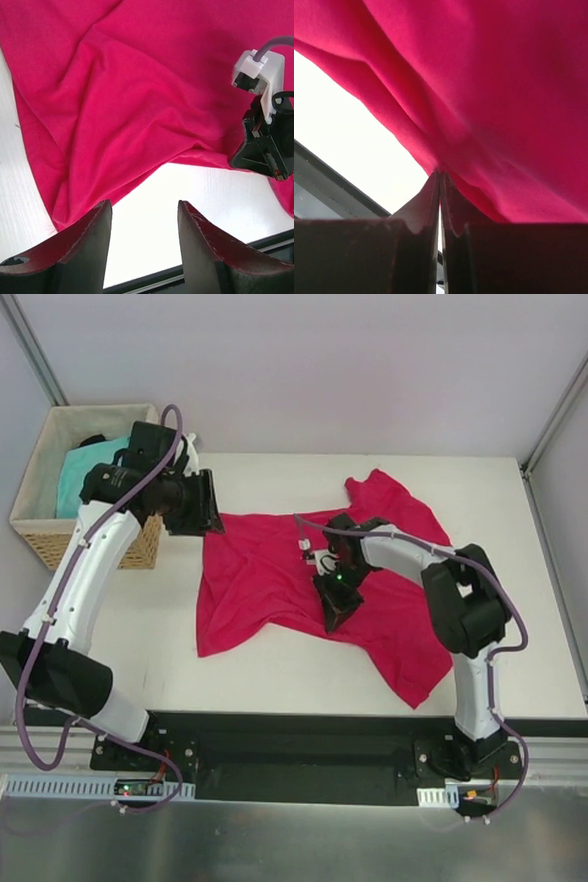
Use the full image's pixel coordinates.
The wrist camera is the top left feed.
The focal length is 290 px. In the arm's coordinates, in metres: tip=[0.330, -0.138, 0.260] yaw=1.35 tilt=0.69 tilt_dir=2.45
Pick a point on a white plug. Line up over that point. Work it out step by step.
White plug: at (260, 69)
Where the gripper would land: (82, 137)
Gap right in the picture ≈ 0.169 m
Gap up in the picture ≈ 0.077 m
Picture right, in the arm's axes = (cos(yaw), sin(yaw)) = (cos(1.35), sin(1.35)) = (0.219, 0.976)
Picture up, in the arm's axes = (-sin(yaw), cos(yaw)) = (-0.976, 0.219)
Move = gap right × picture right + gap up × picture up = 0.169 × (0.219, 0.976) + 0.077 × (-0.976, 0.219) = (-0.038, 0.182) m
New position = tip + move = (0.330, -0.138) + (-0.038, 0.182) = (0.292, 0.044) m
Distance to move = √((-0.038)² + 0.182²) = 0.186 m
Already lined up (within 0.02 m)? 0.186 ≥ 0.02, so no
